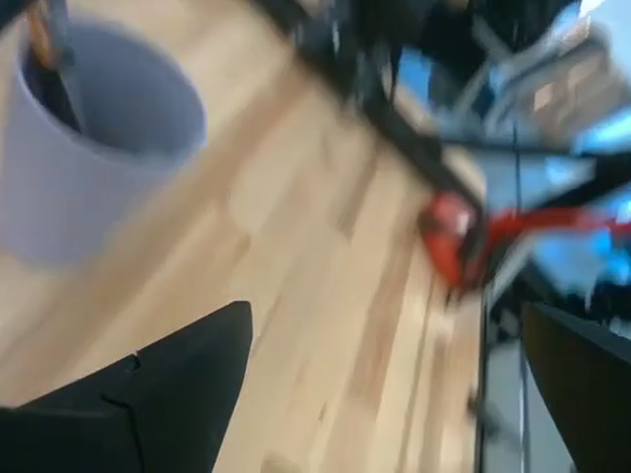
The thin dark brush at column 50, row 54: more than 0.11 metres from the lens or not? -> Yep
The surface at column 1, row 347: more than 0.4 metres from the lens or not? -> Nope
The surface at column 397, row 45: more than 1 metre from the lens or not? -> Nope
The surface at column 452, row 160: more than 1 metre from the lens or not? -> Nope
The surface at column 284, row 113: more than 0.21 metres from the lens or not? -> Yep
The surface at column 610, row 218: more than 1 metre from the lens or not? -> Nope
